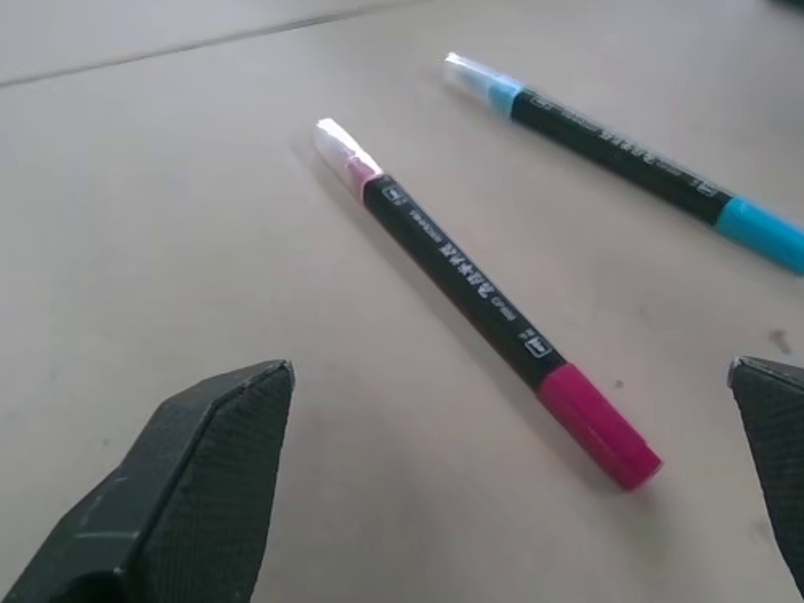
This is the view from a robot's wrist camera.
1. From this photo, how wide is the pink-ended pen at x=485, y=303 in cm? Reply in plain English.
Roughly 1.0 cm.
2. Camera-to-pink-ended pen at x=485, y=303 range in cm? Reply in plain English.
15.5 cm.
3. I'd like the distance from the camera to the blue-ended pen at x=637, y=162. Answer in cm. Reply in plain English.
Somewhere near 20.3 cm.
